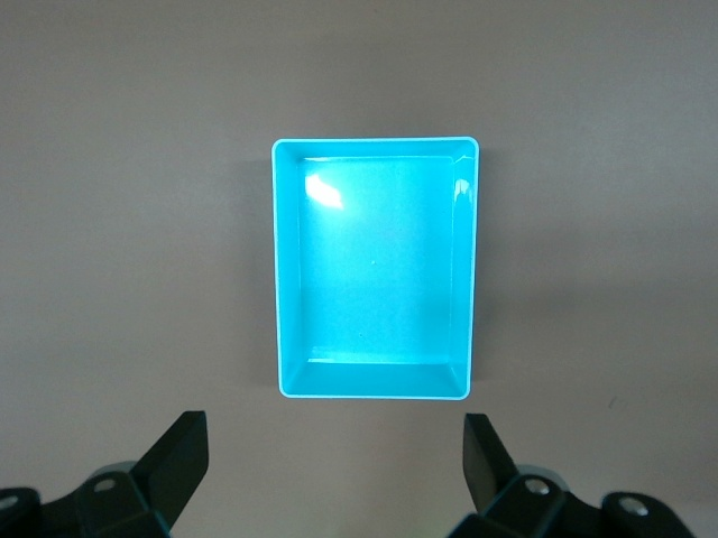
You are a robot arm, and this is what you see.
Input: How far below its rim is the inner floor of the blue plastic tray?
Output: 10 cm
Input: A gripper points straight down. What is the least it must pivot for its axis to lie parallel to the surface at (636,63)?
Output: 90°
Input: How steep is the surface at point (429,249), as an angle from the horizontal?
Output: 0°
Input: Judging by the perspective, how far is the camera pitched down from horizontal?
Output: 81°
